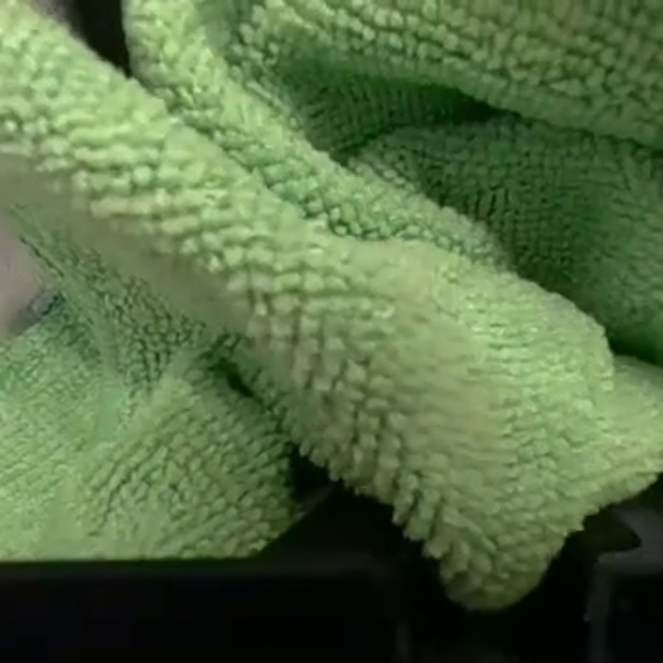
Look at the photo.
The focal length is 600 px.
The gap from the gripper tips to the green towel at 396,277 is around 5cm.
